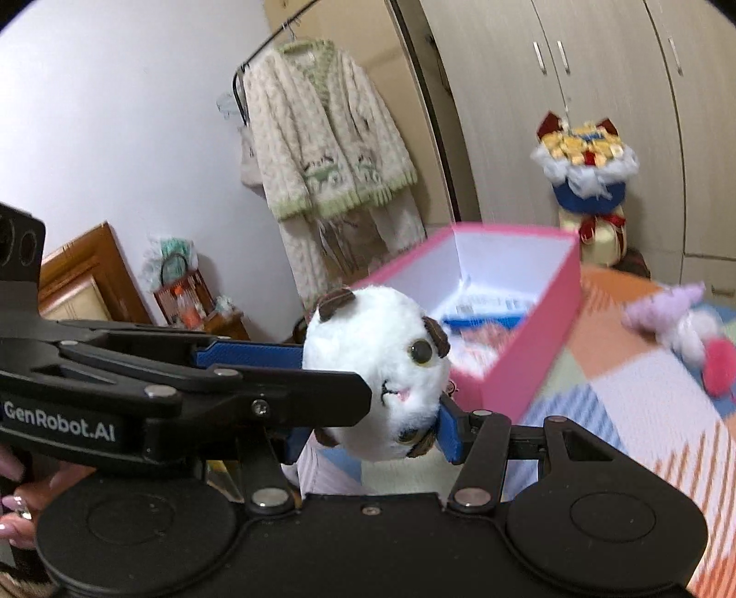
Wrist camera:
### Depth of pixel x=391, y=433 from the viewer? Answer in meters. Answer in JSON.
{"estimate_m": 0.124}

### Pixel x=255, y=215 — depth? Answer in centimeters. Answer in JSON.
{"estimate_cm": 156.3}

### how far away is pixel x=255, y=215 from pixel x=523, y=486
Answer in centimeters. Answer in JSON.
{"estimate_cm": 162.9}

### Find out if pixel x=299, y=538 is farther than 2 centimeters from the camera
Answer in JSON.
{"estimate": true}

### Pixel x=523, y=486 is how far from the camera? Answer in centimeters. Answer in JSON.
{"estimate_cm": 23.8}

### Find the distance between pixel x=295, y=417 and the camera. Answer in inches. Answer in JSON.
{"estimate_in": 3.9}

